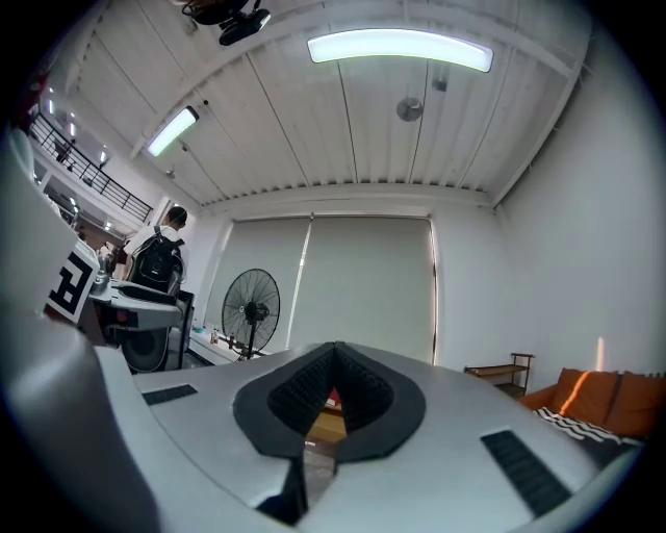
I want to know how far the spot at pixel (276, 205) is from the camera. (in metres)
approximately 2.47 m
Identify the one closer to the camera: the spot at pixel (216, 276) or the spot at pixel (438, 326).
the spot at pixel (438, 326)
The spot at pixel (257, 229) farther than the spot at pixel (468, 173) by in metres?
approximately 1.08 m
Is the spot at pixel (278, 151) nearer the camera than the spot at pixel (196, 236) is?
yes
